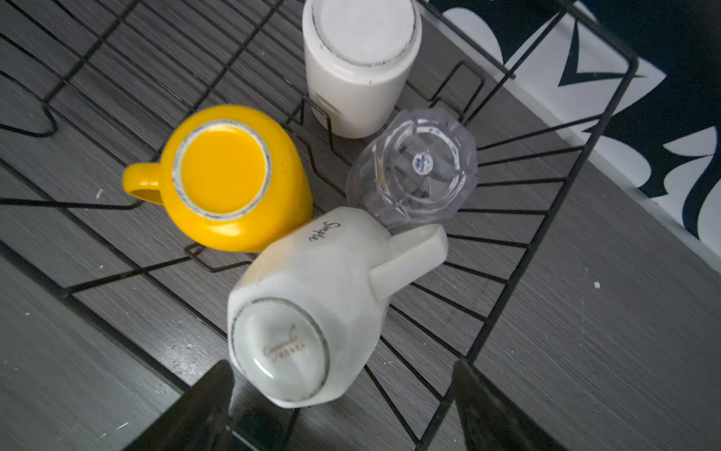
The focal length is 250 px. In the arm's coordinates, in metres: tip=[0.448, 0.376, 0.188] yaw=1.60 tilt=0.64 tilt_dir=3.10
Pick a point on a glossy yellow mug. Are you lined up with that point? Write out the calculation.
Glossy yellow mug: pixel (226, 180)
Going straight down, the gripper lands at: (347, 365)
Offset right in the image ~ -0.063 m
Offset up in the image ~ 0.077 m
Image right, in the arm's axes = (cos(yaw), sin(yaw)) = (cos(1.60), sin(1.60)) = (-0.029, 1.000)
Image up, in the arm's axes = (-sin(yaw), cos(yaw)) = (-1.000, -0.029)
Move = offset right * image right + offset up * image up = -0.063 * (-0.029, 1.000) + 0.077 * (-1.000, -0.029) = (-0.075, -0.065) m
Goal = tip + move = (0.448, 0.376) + (-0.075, -0.065) = (0.373, 0.311) m
Length of the move = sqrt((-0.075)**2 + (-0.065)**2) = 0.099 m
Lined up (within 0.02 m)? 0.099 >= 0.02, so no
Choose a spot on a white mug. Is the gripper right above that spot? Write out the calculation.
White mug: pixel (309, 299)
Going straight down, the gripper lands at: (347, 365)
Offset right in the image ~ -0.016 m
Offset up in the image ~ 0.024 m
Image right, in the arm's axes = (cos(yaw), sin(yaw)) = (cos(1.60), sin(1.60)) = (-0.029, 1.000)
Image up, in the arm's axes = (-sin(yaw), cos(yaw)) = (-1.000, -0.029)
Move = offset right * image right + offset up * image up = -0.016 * (-0.029, 1.000) + 0.024 * (-1.000, -0.029) = (-0.024, -0.017) m
Goal = tip + move = (0.448, 0.376) + (-0.024, -0.017) = (0.424, 0.359) m
Length of the move = sqrt((-0.024)**2 + (-0.017)**2) = 0.029 m
Lined up (within 0.02 m)? 0.029 >= 0.02, so no
